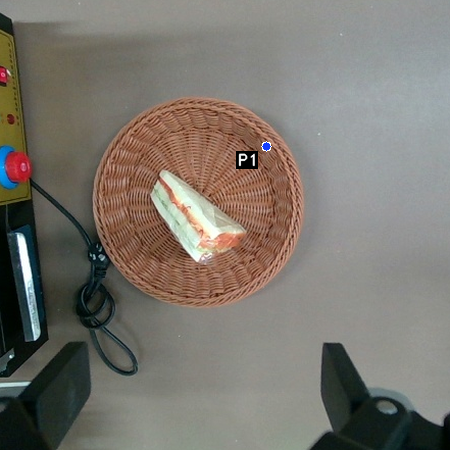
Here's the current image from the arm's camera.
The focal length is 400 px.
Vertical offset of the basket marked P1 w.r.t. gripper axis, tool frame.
9.2 centimeters up.
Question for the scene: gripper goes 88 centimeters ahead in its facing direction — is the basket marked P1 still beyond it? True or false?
False.
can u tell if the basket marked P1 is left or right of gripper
From what I can see, right.
